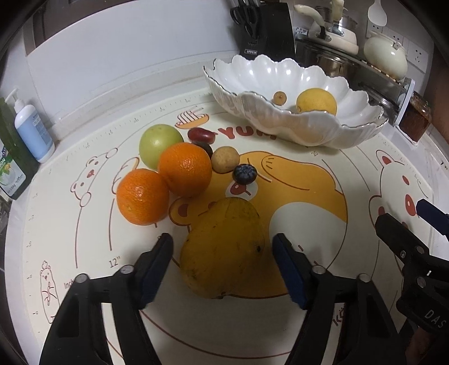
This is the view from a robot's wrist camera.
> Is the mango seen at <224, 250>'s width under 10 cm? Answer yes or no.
Yes.
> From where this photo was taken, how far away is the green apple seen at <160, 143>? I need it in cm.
15.1
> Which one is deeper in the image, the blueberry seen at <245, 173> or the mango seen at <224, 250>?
blueberry
